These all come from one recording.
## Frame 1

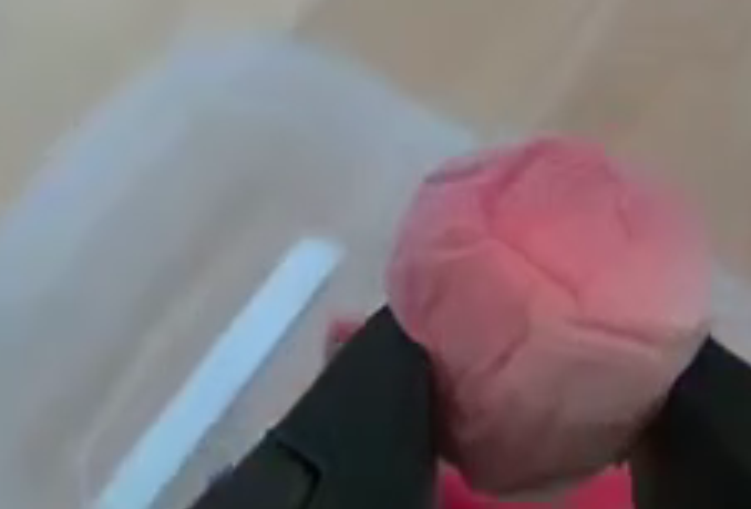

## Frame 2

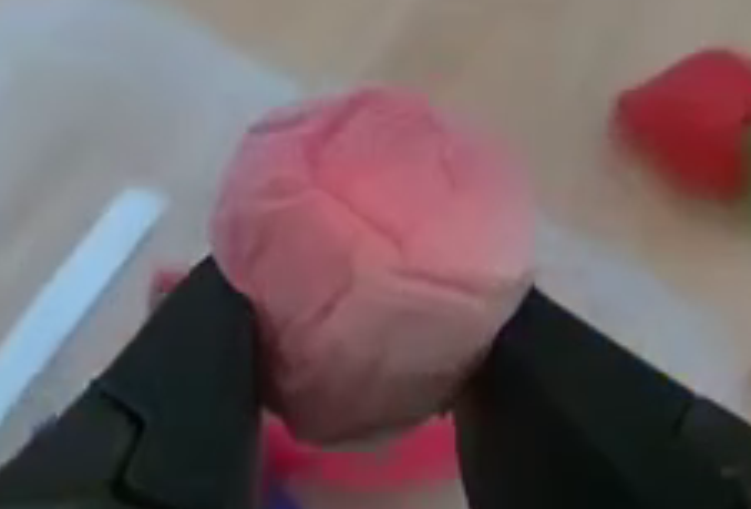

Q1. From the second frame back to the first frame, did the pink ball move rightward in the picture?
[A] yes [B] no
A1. [A]

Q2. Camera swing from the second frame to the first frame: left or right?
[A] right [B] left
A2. [B]

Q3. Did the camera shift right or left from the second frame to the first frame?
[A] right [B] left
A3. [B]

